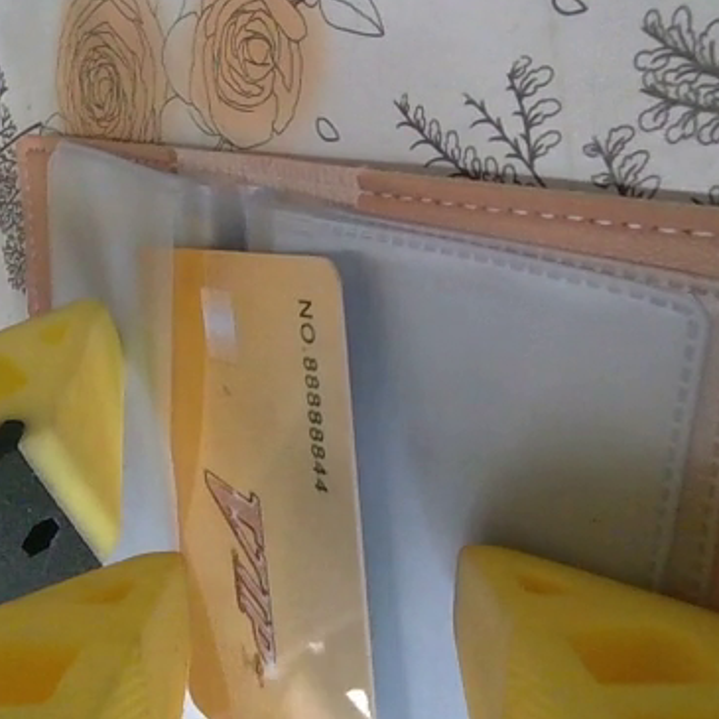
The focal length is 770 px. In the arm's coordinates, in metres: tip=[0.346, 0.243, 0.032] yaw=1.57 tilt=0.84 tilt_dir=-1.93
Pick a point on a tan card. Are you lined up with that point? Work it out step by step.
Tan card: at (262, 412)
Where the gripper would land if it went straight down: (411, 538)
Error right in the image ≈ -0.021 m
Error up in the image ≈ 0.015 m
Image right, in the arm's axes = (cos(yaw), sin(yaw)) = (cos(1.57), sin(1.57)) = (0.001, 1.000)
Image up, in the arm's axes = (-sin(yaw), cos(yaw)) = (-1.000, 0.001)
Move = error right × image right + error up × image up = -0.021 × (0.001, 1.000) + 0.015 × (-1.000, 0.001) = (-0.015, -0.021) m
Target = tip + move = (0.346, 0.243) + (-0.015, -0.021) = (0.331, 0.222) m
Length of the move = √((-0.015)² + (-0.021)²) = 0.026 m
Lined up (within 0.02 m)? 0.026 ≥ 0.02, so no
